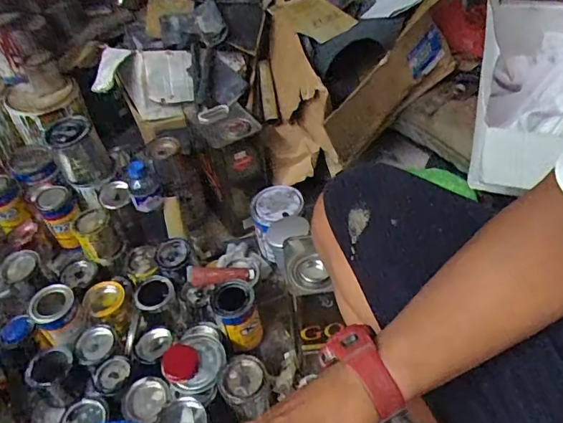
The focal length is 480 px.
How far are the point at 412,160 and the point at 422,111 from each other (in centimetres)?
17.9

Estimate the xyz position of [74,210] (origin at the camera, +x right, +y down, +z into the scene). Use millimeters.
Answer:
(-426, -2, 984)

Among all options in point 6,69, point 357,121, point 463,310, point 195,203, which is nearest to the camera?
point 463,310

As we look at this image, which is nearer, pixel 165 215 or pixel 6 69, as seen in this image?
pixel 165 215

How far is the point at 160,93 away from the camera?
36.94 inches

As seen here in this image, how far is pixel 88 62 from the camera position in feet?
3.75

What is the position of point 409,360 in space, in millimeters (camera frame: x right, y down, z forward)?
(96, 112, 357)

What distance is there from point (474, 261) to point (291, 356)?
1.705 ft

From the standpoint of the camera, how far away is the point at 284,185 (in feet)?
3.10

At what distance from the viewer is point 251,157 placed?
0.91 m

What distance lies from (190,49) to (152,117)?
0.520 feet

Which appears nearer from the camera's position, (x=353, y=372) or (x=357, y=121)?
(x=353, y=372)

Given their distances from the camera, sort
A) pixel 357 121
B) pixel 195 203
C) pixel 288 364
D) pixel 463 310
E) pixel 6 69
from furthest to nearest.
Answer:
pixel 6 69, pixel 195 203, pixel 357 121, pixel 288 364, pixel 463 310

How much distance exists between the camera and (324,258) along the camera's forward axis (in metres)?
0.48

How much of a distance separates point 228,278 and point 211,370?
16.4 centimetres

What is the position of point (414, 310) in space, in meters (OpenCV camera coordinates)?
(0.106, 0.078, 0.379)

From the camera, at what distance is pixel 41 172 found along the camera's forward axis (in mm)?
1054

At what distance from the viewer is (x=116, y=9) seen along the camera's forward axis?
141.9cm

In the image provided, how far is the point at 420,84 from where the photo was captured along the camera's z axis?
931 mm

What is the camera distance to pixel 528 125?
2.333 ft

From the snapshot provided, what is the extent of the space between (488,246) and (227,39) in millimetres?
713

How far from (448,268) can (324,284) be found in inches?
10.82

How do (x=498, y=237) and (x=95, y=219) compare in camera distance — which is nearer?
(x=498, y=237)
